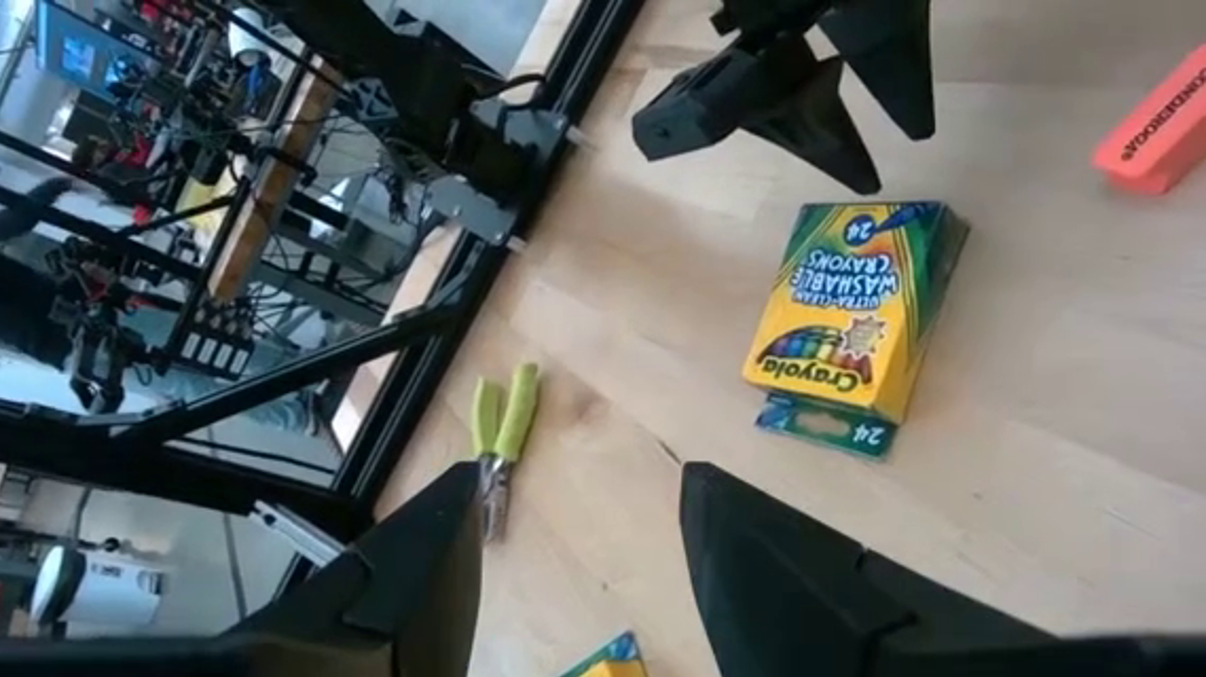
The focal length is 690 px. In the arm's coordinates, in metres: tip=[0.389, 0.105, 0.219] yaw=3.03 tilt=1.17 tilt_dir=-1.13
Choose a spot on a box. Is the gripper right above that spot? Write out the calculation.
Box: at (870, 261)
Where the gripper would land: (1091, 648)
Gap right in the image: about -0.019 m
Gap up in the image: about 0.170 m
Image right, in the arm's axes = (cos(yaw), sin(yaw)) = (cos(3.03), sin(3.03)) = (-0.994, 0.111)
Image up, in the arm's axes = (-sin(yaw), cos(yaw)) = (-0.111, -0.994)
Move = gap right * image right + gap up * image up = -0.019 * (-0.994, 0.111) + 0.170 * (-0.111, -0.994) = (0.000, -0.171) m
Goal = tip + move = (0.389, 0.105) + (0.000, -0.171) = (0.389, -0.066) m
Distance to move = sqrt(0.000^2 + (-0.171)^2) = 0.171 m
Lined up (within 0.02 m)? 0.171 >= 0.02, so no
